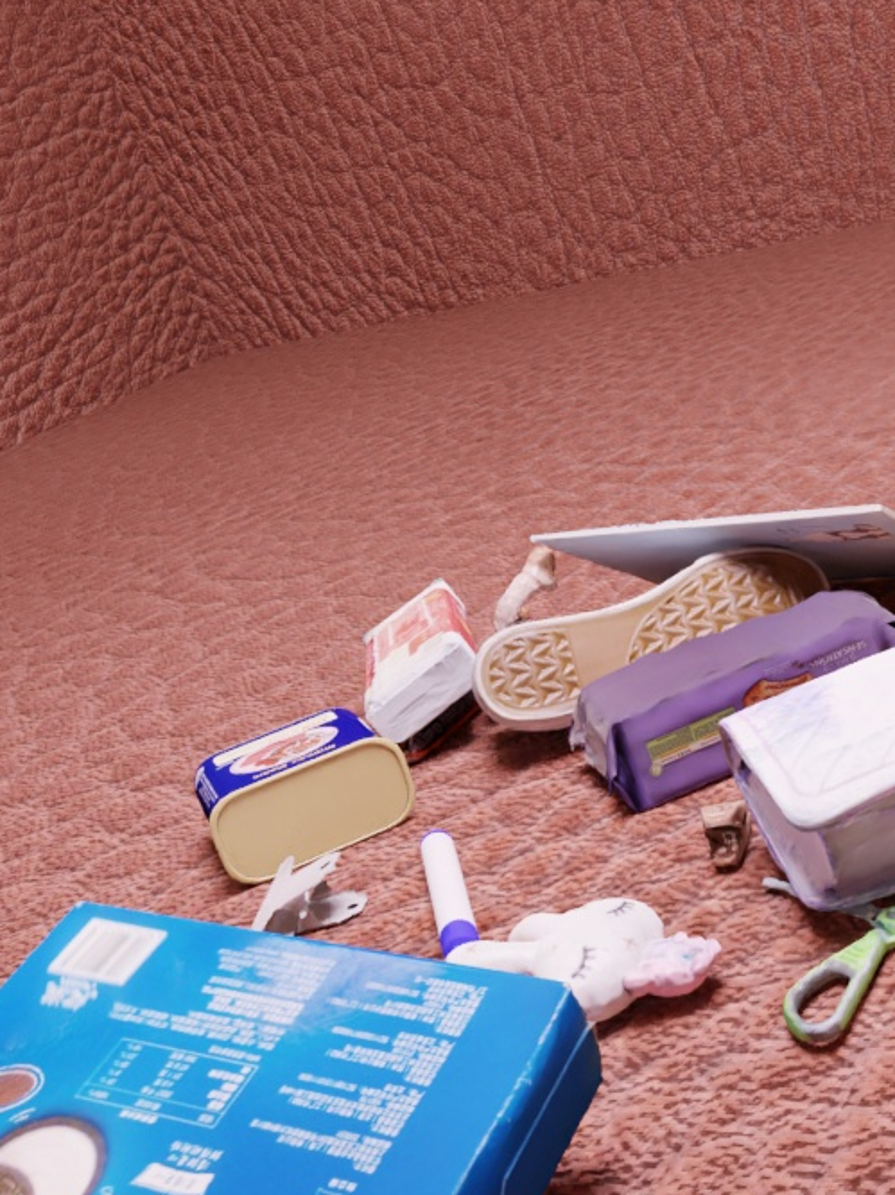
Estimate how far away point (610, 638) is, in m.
0.993
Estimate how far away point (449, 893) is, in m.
0.823
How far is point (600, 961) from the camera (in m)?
0.711
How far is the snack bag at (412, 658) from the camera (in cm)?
112.5
